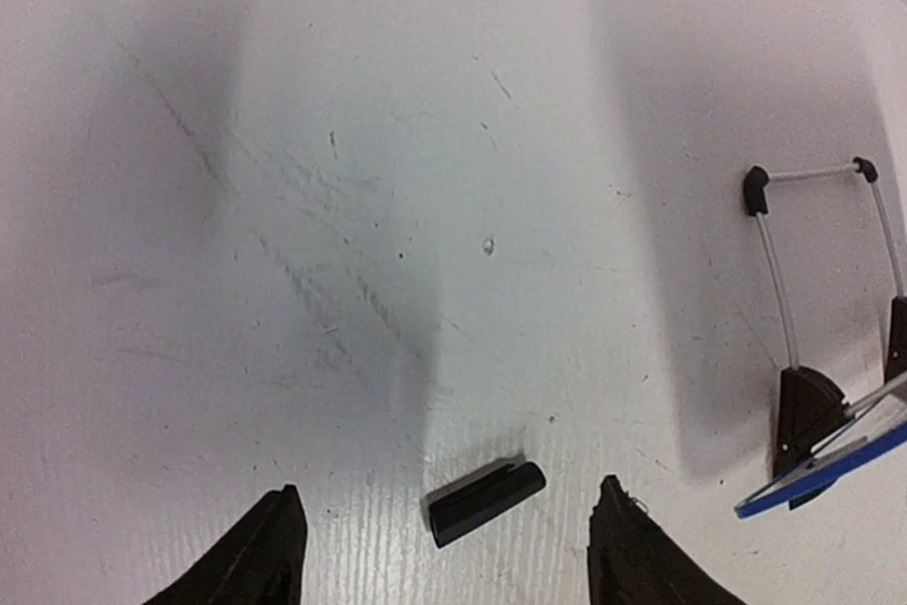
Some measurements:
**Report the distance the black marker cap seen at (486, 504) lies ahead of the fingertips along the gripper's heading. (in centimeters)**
4 centimeters ahead.

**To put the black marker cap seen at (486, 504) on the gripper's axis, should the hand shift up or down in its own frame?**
It's down.

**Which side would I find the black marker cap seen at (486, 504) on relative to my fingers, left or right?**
Going by the photo, right.

